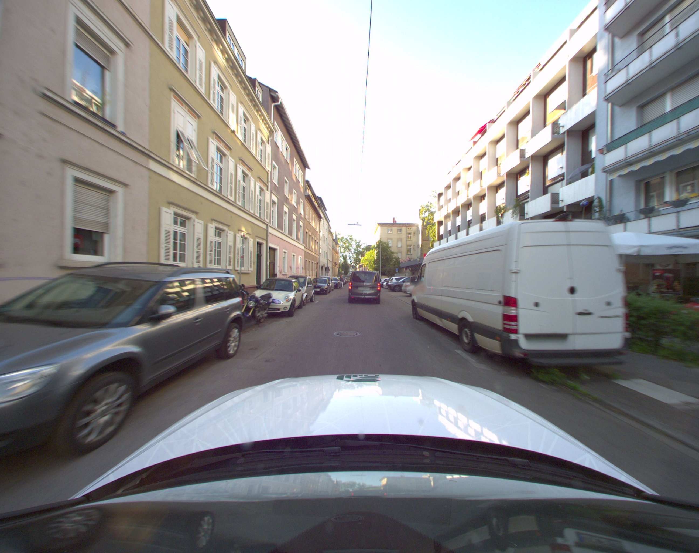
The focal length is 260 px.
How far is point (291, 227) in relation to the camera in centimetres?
2446

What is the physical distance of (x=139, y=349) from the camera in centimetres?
273

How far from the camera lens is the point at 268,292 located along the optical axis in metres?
8.83

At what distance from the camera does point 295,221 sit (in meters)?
26.2

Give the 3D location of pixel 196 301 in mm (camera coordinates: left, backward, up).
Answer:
(2343, -3881, -389)

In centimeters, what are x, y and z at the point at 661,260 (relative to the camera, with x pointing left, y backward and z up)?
(-1063, -904, 49)

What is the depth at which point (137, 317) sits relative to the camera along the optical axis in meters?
2.84

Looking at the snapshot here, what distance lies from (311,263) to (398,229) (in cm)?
3810

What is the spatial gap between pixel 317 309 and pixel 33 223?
878 cm

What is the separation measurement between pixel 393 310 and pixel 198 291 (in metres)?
8.95

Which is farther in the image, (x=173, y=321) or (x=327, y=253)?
(x=327, y=253)

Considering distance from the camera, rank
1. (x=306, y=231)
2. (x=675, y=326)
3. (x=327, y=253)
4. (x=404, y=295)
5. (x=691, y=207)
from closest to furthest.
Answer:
(x=675, y=326) < (x=691, y=207) < (x=404, y=295) < (x=306, y=231) < (x=327, y=253)

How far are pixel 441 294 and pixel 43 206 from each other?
28.9 feet

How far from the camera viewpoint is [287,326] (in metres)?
7.87

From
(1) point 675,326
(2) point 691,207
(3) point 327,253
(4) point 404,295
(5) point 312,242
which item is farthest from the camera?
(3) point 327,253

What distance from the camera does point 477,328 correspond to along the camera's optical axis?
16.6 feet

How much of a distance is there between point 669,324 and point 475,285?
3.56m

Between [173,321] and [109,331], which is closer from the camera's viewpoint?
[109,331]

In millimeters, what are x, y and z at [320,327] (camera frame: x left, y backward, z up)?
(997, -7772, -1535)

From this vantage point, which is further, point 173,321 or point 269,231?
point 269,231

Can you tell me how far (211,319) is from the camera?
4140 mm

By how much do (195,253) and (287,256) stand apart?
1310 cm

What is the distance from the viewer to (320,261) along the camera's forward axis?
43.8m
